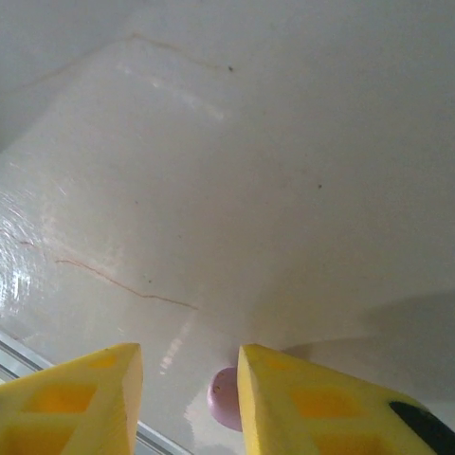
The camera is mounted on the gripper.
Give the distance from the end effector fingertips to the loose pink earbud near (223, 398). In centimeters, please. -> 1.4
